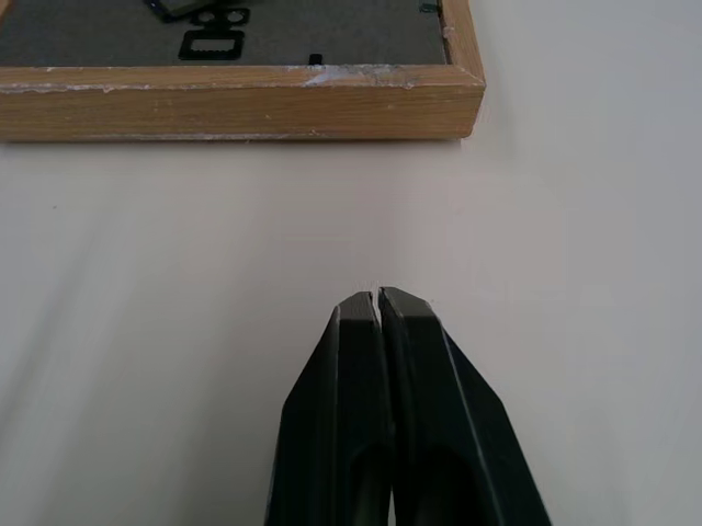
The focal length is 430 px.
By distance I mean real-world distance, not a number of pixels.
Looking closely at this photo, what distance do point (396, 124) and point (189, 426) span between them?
0.101m

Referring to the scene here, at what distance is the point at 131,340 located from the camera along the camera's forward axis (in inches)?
4.39

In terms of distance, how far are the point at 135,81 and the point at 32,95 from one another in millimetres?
30

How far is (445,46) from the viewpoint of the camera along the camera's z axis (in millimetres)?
130

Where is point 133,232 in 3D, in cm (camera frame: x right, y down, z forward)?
(-6.2, -0.9, 12.6)

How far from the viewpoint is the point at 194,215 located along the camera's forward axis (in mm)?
129

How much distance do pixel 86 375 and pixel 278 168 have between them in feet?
0.258

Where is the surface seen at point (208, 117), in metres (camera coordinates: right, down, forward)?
(-0.041, -0.044, 0.129)

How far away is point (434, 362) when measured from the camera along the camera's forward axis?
0.219ft

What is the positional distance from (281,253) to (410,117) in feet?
0.184

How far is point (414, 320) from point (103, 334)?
84 millimetres

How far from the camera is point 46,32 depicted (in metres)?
0.134

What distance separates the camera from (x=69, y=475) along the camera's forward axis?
0.319ft

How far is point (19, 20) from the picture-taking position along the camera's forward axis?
0.137 meters

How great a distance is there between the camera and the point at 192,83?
0.122 m

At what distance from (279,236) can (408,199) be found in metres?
0.040

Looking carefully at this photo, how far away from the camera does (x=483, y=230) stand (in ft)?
0.415

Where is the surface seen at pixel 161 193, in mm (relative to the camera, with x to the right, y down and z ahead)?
(-57, -22, 133)
